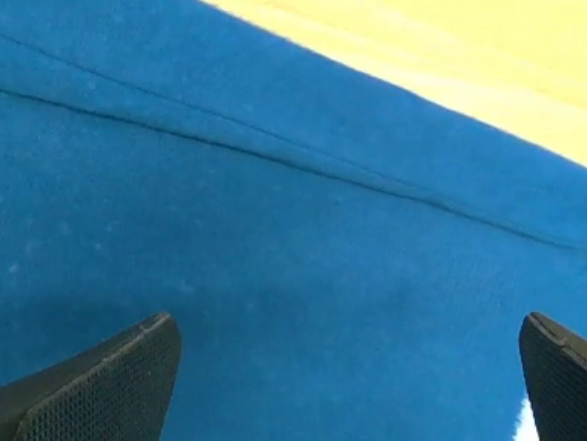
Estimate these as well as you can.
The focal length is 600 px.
Q: Is the camera more than 50 cm away from pixel (314,72)?
A: no
Q: Figure out whether pixel (157,54) or pixel (543,72) is nearer the camera.
A: pixel (157,54)
Q: How far is pixel (334,217) away from pixel (314,72), in centimeters?
A: 4.8
Q: How far off is pixel (401,148) from whoever took this picture, in centimeters?
A: 21.2
Q: How far does pixel (341,166) sit from pixel (401,148), in centimeters?
A: 2.4
